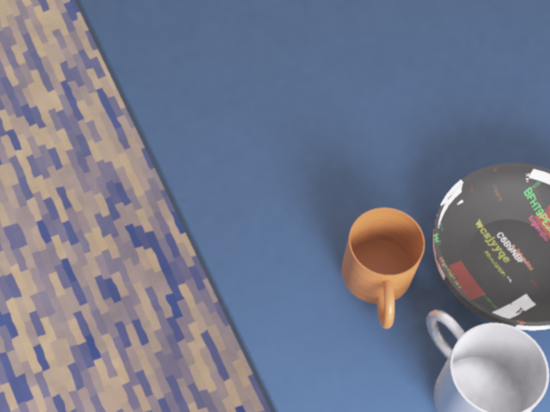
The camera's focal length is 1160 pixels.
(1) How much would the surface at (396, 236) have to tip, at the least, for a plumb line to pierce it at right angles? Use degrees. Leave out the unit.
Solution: 90
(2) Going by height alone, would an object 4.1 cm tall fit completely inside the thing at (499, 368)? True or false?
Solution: true
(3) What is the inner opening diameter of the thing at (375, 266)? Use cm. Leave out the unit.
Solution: 7.1
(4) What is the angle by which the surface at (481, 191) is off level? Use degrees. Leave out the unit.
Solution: 47
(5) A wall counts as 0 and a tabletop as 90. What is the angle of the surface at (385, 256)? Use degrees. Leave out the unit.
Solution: 90
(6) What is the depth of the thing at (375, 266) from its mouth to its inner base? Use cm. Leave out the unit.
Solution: 7.1
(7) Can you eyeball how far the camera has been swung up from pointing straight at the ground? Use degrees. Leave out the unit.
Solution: 27
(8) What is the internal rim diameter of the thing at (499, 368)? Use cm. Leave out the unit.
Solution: 8.6
